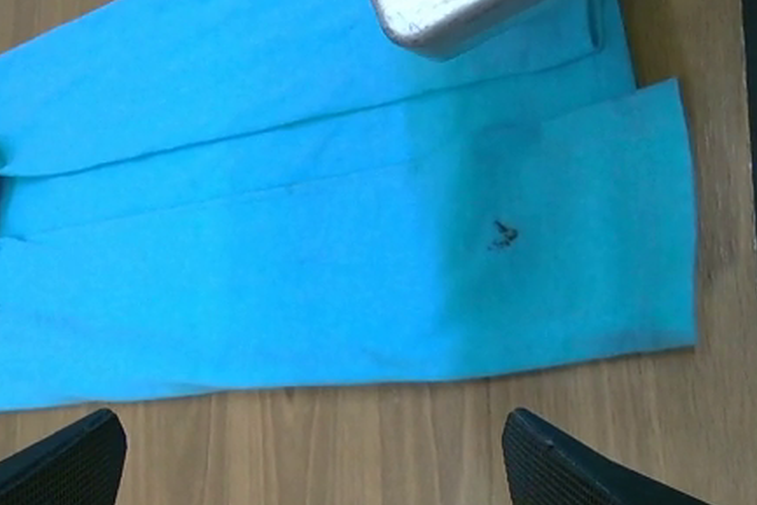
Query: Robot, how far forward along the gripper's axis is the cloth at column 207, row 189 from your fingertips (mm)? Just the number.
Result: 195
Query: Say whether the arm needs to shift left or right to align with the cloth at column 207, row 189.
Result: left
